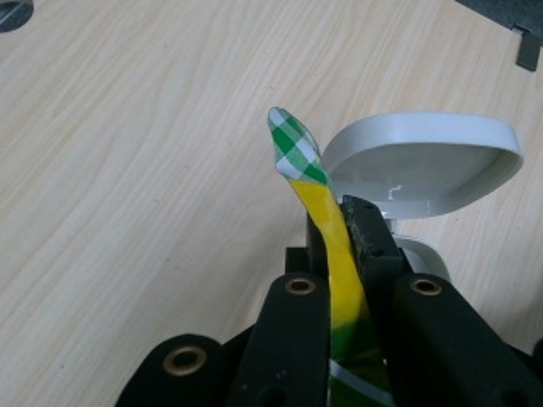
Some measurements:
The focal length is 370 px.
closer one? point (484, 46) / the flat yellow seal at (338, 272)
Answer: the flat yellow seal at (338, 272)
